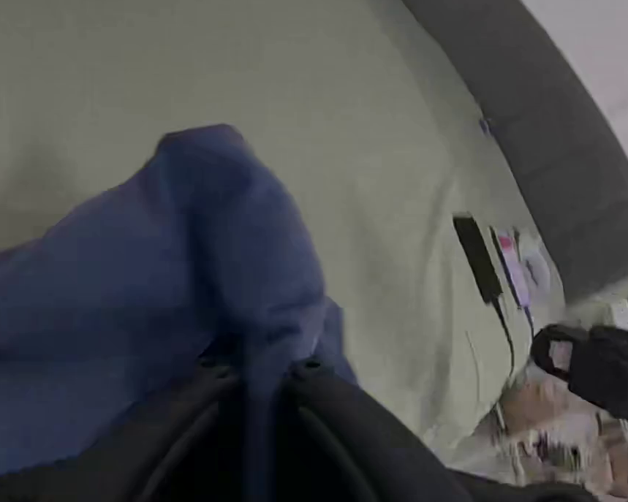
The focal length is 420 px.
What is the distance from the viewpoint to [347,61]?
0.599 metres

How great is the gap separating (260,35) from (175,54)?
0.159m

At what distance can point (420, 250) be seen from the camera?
51.8cm

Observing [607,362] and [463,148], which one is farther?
[463,148]

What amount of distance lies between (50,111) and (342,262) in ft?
0.922

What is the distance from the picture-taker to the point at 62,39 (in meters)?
0.248

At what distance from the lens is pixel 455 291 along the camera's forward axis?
0.549 meters

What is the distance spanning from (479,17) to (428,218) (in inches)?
29.66

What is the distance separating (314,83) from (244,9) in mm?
133

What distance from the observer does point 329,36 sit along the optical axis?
595 mm

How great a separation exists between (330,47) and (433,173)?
25.6 cm

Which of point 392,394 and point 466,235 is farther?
point 466,235

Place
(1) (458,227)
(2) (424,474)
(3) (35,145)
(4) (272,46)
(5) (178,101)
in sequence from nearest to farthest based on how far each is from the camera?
1. (2) (424,474)
2. (3) (35,145)
3. (5) (178,101)
4. (4) (272,46)
5. (1) (458,227)

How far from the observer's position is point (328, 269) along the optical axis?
0.376 metres

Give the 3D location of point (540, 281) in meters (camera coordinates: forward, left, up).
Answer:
(0.818, -0.485, -0.083)

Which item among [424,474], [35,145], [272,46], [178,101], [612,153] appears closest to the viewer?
[424,474]

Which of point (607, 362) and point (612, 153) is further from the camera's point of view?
point (612, 153)

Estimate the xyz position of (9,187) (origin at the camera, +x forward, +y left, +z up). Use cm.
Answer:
(19.3, 17.4, 3.0)

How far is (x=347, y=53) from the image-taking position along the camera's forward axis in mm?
614

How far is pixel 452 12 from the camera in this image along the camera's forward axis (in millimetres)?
1001

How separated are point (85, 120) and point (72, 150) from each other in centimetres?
2.8

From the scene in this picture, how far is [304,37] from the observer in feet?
1.744

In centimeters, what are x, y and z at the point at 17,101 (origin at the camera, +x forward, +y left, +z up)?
(21.0, 19.2, 9.0)
